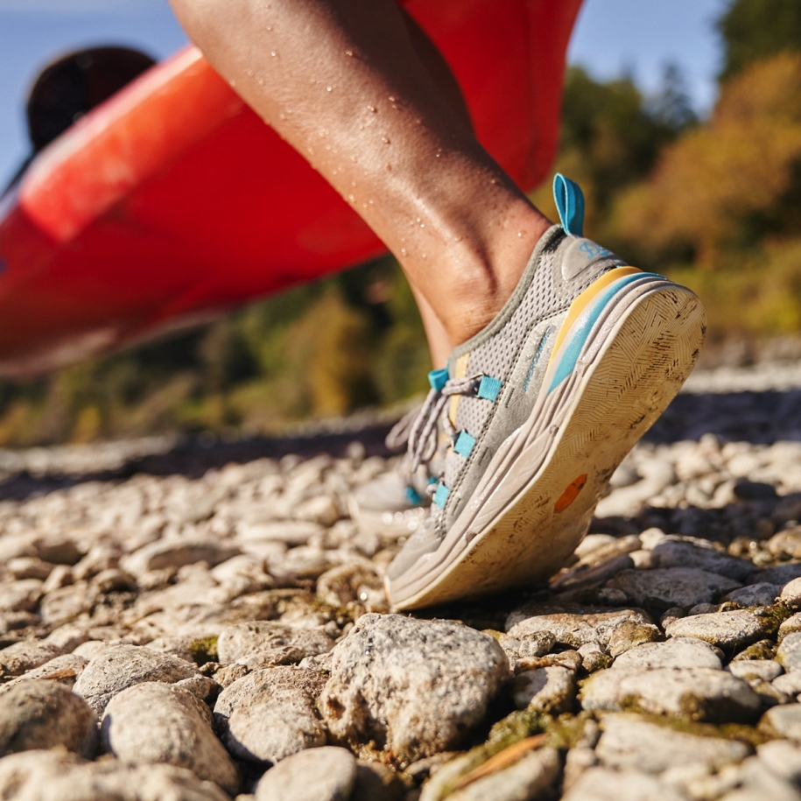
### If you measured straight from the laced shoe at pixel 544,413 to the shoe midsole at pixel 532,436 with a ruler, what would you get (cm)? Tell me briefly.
Best guess: 1.6cm.

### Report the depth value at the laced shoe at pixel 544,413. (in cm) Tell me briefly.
Estimated at 62.1cm.

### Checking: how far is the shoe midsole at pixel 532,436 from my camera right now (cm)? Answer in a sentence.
Its depth is about 62.6cm.

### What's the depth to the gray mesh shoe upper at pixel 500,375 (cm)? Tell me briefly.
Roughly 64.9cm.

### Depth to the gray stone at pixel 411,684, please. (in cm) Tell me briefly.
About 54.0cm from the camera.

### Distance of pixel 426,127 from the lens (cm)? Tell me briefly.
Estimated at 63.9cm.

